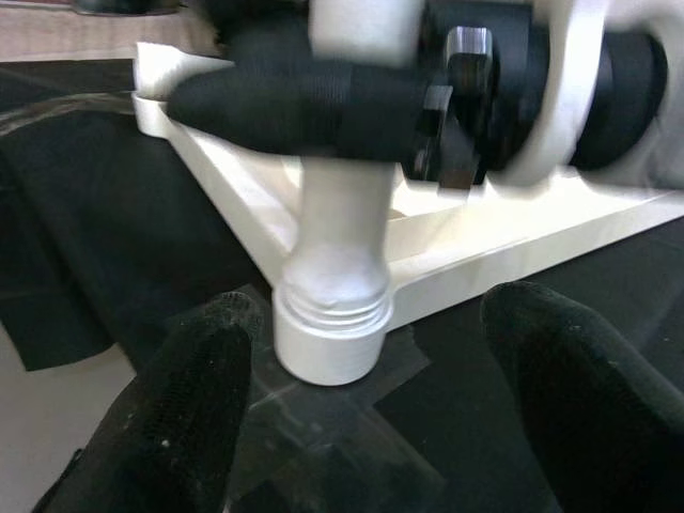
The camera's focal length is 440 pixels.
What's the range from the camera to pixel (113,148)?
37.3 cm
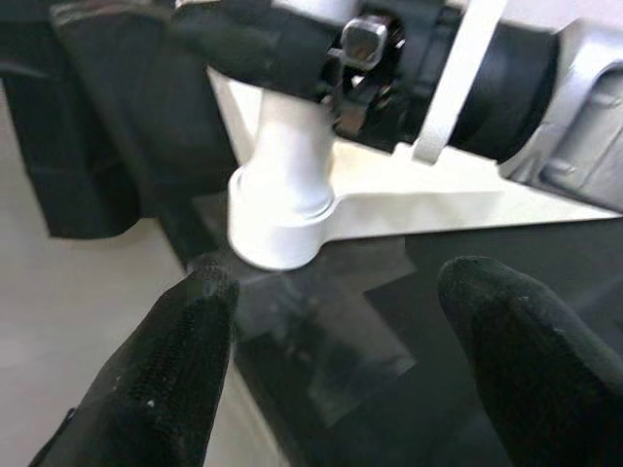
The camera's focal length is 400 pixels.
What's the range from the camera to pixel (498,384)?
7.4 cm
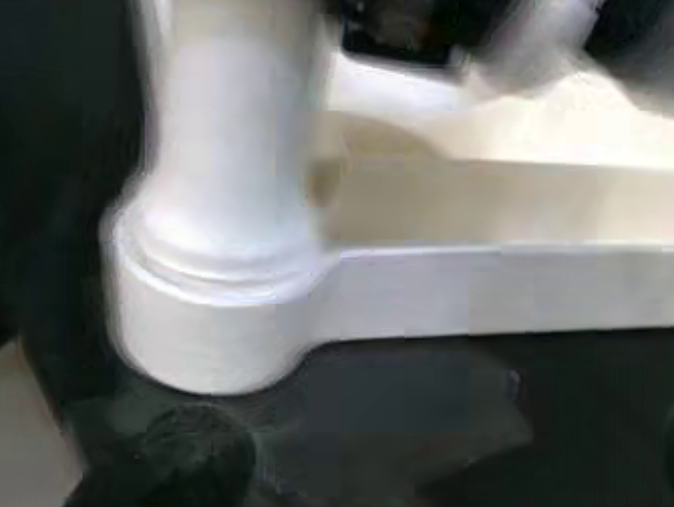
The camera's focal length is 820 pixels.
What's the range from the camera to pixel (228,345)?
21.2 cm
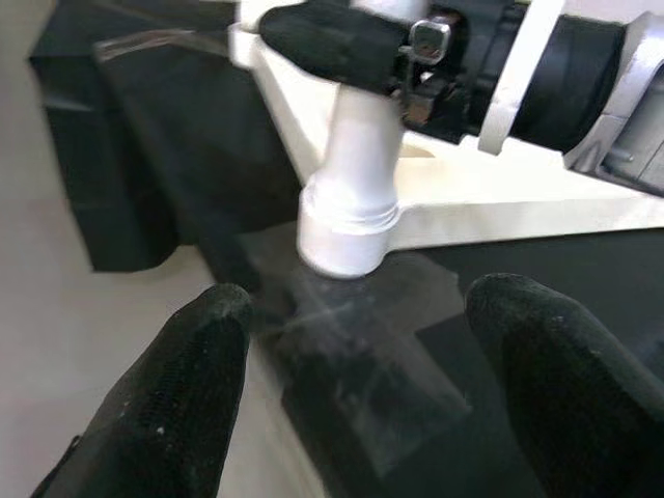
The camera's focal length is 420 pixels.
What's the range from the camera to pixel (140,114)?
33.2 cm
